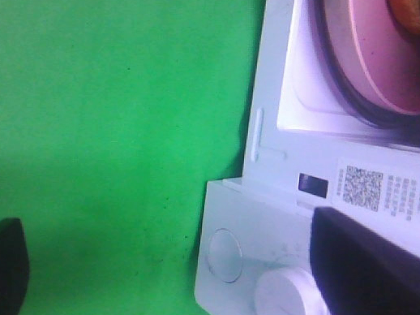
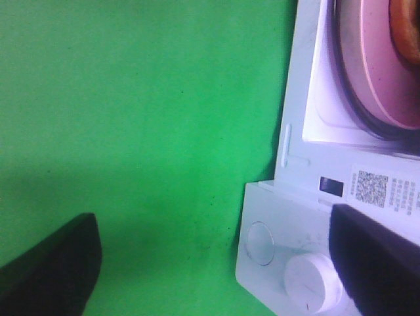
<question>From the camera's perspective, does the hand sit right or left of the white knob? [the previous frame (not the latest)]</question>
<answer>left</answer>
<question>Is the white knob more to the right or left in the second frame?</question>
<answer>right</answer>
